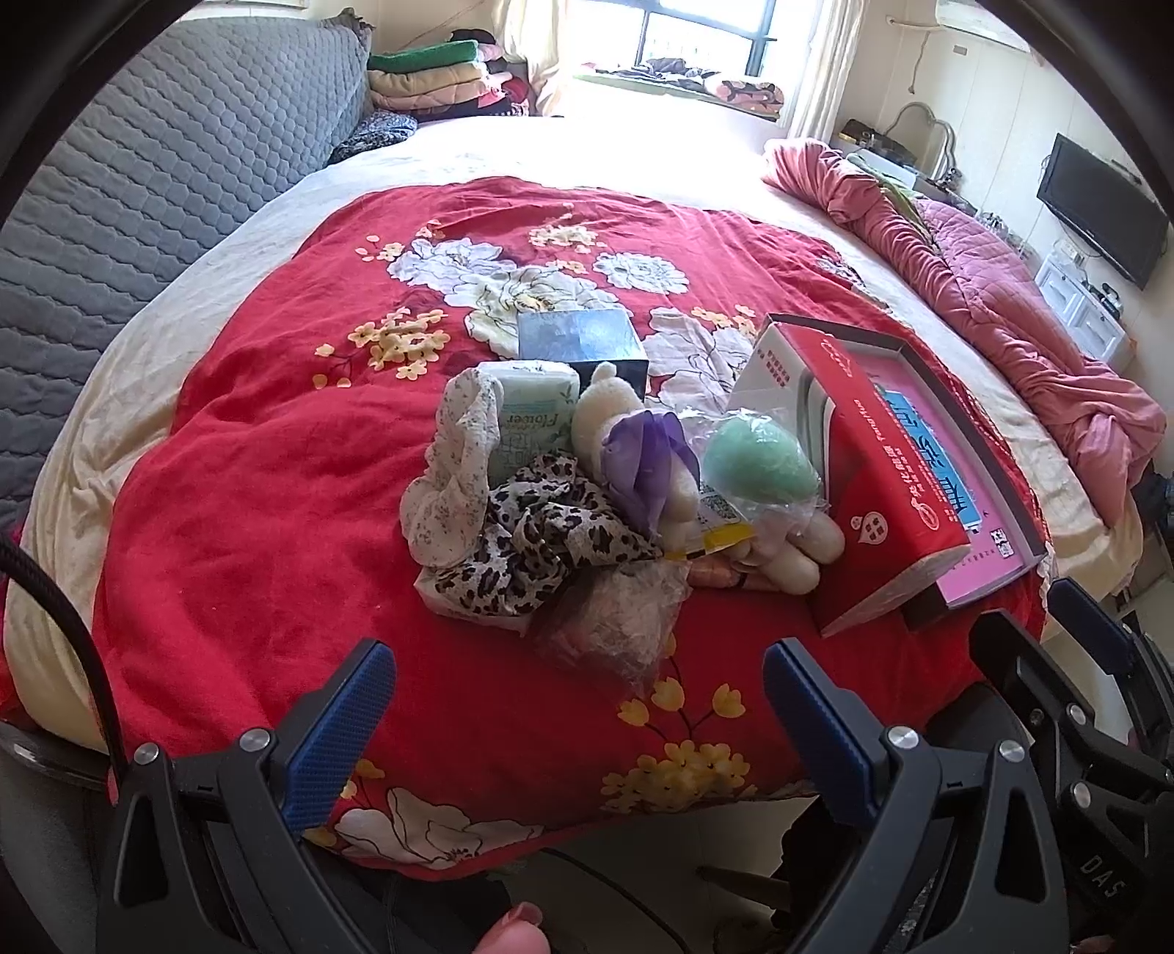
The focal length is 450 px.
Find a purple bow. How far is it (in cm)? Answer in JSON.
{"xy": [638, 456], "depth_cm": 17.5}
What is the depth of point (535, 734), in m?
0.194
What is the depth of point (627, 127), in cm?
117.8
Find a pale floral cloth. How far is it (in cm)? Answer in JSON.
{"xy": [456, 470], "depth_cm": 18.2}
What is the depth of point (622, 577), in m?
0.189
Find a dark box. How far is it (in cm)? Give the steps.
Position in the image: (579, 338)
Edge pixels: (518, 352), (644, 352)
Size in pixels = 644 - 518 = 126 px
True size ~ 7.3 cm
Distance from the camera = focal length * true size / size in pixels = 450 * 7.3 / 126 = 26.1 cm
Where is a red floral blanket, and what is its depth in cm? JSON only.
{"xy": [243, 514], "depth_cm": 21.8}
